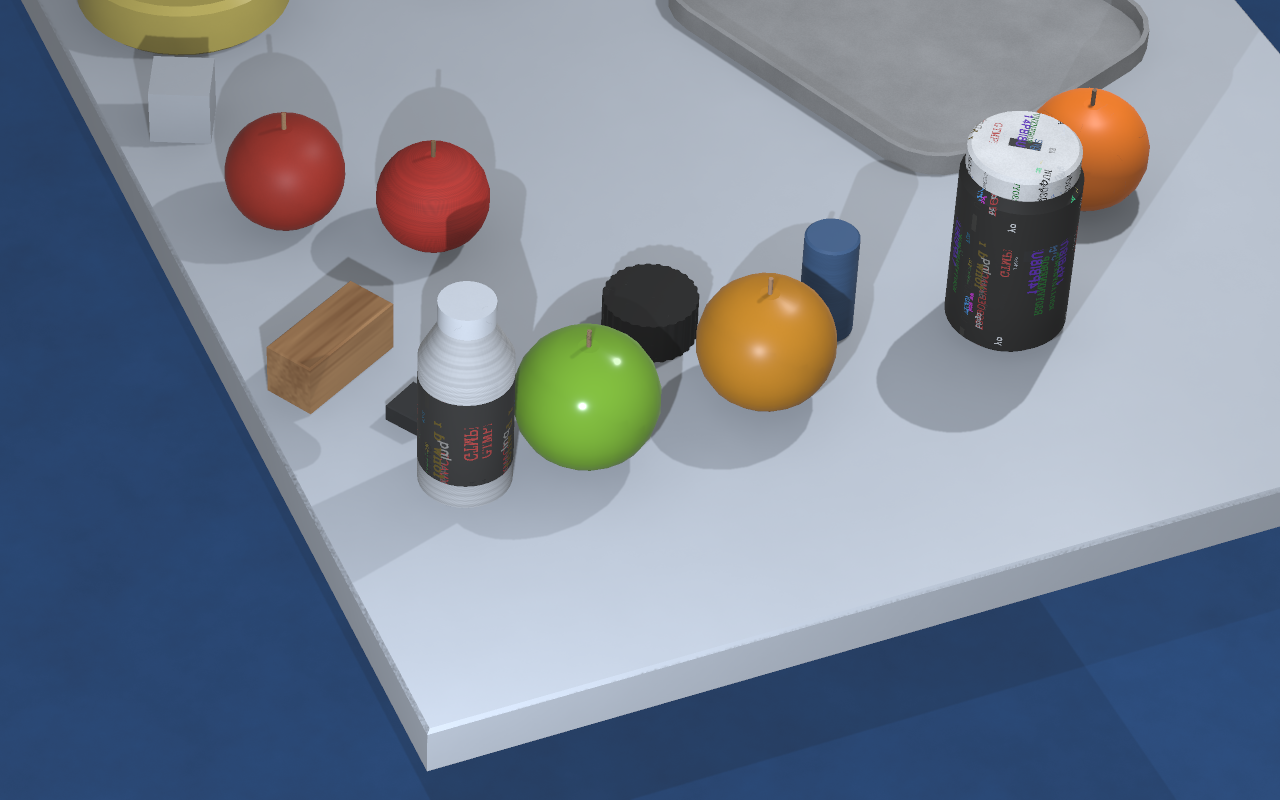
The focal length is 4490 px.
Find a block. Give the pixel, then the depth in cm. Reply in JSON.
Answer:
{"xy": [330, 347], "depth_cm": 233.4}

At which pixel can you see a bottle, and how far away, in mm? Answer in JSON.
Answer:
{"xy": [465, 400], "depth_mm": 2246}

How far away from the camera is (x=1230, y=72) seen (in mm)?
2584

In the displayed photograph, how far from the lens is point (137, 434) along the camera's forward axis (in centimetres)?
344.3

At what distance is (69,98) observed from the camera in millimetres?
3740

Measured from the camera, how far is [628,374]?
2.280 meters

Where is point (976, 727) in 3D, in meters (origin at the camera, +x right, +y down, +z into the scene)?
(0.244, 0.237, 3.248)

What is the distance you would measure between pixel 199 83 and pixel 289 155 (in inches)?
4.16

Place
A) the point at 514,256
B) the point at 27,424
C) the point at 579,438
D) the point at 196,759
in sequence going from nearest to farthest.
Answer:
the point at 579,438 < the point at 514,256 < the point at 196,759 < the point at 27,424

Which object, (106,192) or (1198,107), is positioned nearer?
(1198,107)

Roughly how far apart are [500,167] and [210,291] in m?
0.189

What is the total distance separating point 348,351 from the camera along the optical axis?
2345 millimetres

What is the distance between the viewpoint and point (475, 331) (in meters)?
2.228

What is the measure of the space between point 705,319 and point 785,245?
138 millimetres

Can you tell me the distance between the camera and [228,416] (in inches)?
136.28

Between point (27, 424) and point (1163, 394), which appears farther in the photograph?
point (27, 424)

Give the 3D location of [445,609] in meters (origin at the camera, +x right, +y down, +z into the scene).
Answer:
(-0.097, 0.105, 2.242)

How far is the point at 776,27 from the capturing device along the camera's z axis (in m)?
2.595

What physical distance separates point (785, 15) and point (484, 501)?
444 millimetres
